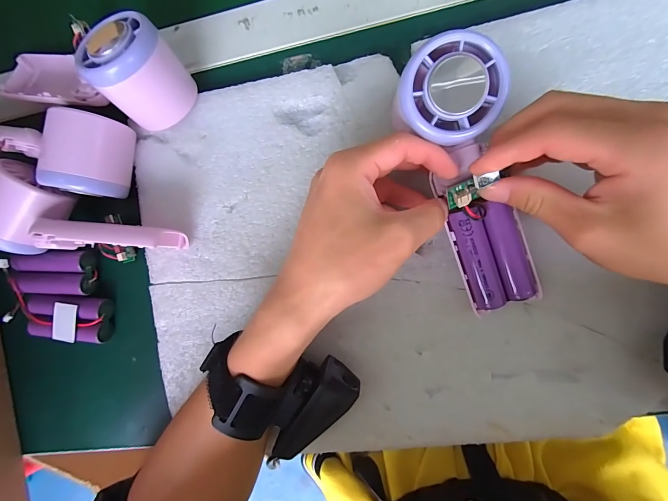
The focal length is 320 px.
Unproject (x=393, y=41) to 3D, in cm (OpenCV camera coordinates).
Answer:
(4.3, -15.3, 23.5)

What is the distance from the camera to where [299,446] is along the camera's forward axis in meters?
0.22

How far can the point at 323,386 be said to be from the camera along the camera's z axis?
7.93 inches

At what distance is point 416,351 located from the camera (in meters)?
0.23

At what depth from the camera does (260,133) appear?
23.8 cm

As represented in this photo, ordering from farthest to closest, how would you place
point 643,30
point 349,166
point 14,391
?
point 14,391
point 643,30
point 349,166

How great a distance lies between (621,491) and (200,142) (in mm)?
481

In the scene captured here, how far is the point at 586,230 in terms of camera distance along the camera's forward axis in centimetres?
16.4

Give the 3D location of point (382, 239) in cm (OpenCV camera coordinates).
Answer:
(2.4, -0.6, 16.4)

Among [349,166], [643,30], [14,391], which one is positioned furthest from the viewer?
[14,391]

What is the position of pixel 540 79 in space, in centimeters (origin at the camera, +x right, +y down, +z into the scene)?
(13.6, -11.3, 21.7)

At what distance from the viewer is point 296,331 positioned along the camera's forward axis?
0.17 meters

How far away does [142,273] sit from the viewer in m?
0.26

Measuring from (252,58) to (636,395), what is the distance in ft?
1.17

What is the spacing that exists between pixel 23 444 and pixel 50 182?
9.54 inches

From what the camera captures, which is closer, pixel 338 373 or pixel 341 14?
pixel 338 373

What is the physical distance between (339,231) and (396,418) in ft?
0.50

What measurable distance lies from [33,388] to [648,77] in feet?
1.72

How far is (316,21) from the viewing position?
24.2 cm

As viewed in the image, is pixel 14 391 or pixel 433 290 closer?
pixel 433 290

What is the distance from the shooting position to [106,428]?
0.27 m

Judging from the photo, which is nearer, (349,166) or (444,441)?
(349,166)

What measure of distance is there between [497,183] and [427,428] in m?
0.17
